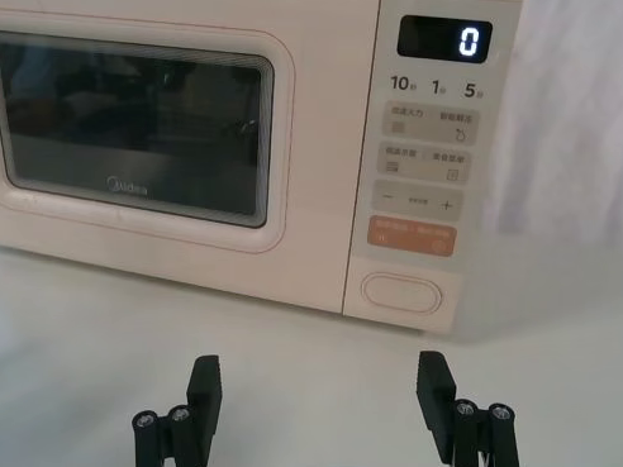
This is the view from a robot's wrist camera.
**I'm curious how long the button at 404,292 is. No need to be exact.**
I make the button at 404,292 about 6 cm.

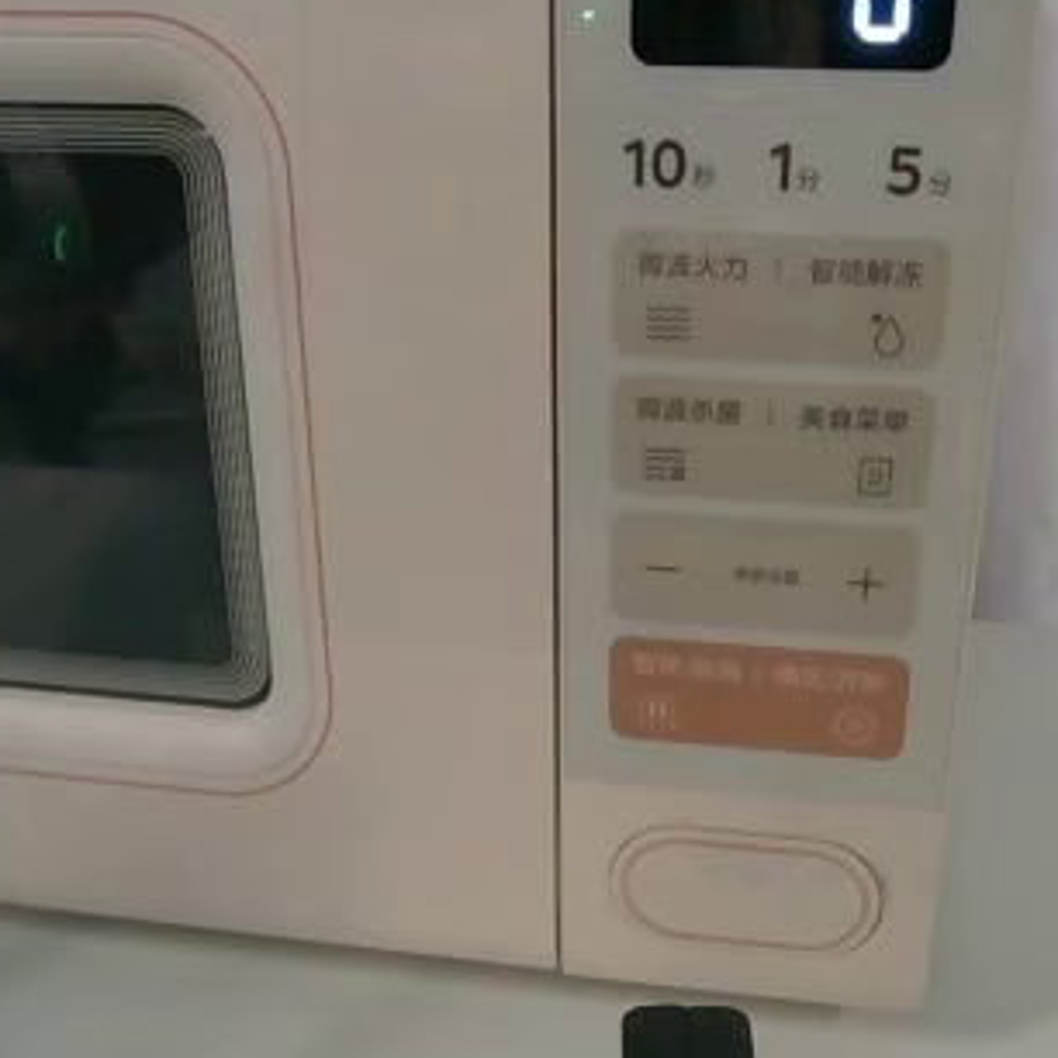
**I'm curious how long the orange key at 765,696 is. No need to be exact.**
I make the orange key at 765,696 about 6 cm.

